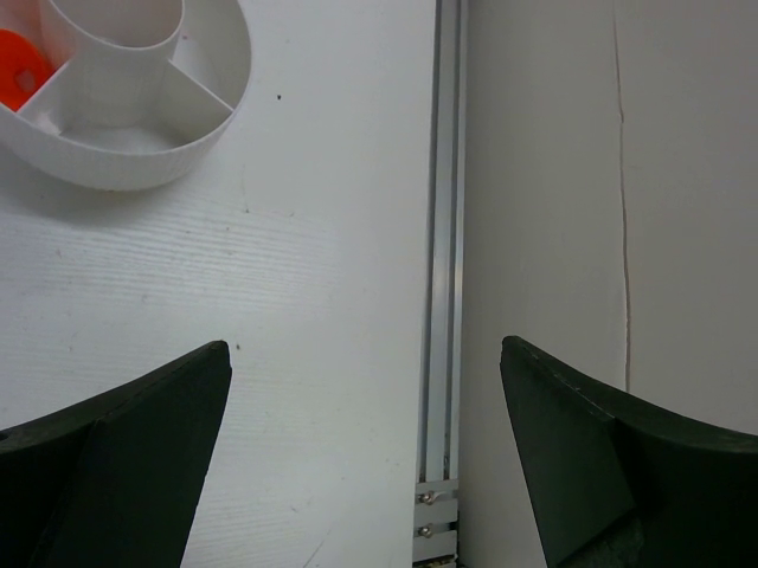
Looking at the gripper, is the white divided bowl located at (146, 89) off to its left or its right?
Confirmed: left.
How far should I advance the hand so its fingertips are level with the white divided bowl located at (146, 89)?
17.0 centimetres forward.
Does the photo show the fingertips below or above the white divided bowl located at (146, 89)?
In the photo, the fingertips are below the white divided bowl located at (146, 89).
